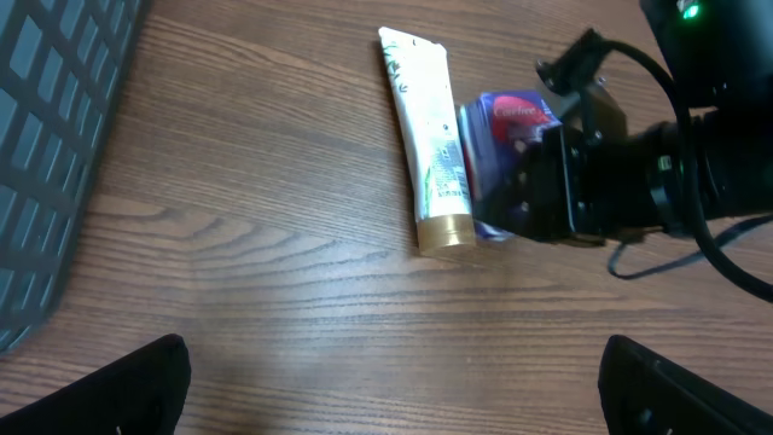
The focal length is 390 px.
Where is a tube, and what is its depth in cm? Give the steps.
Position in the image: (414, 56)
Endpoints: (404, 143), (458, 133)
Size in pixels = √((458 − 404)² + (143 − 133)²) = 55 px
True size ≈ 4.9 cm
Depth = focal length × true size / size in pixels = 390 × 4.9 / 55 = 34.7 cm
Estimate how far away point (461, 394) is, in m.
0.33
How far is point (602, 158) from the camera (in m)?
0.23
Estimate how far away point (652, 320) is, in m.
0.40
